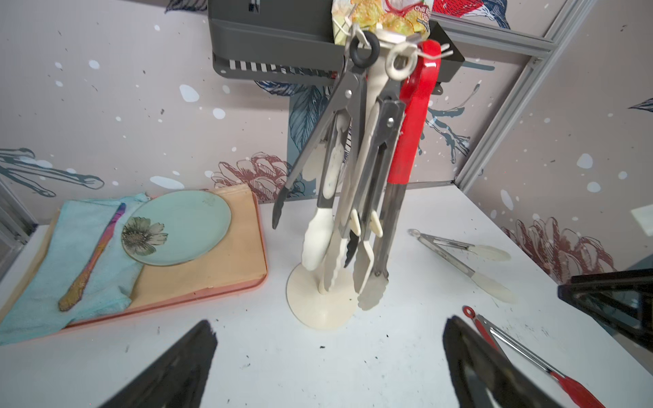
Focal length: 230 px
Question: To center the gripper's aim on the utensil rack at (x=270, y=40), which vertical direction in the camera picture?
Answer: up

Question: From the fingertips, how far forward (along the gripper axis) is the utensil rack at (x=270, y=40)?
Answer: 26.9 cm

Question: For the utensil rack at (x=270, y=40), what's the left/right correction for the gripper?
Answer: left 6.6 cm

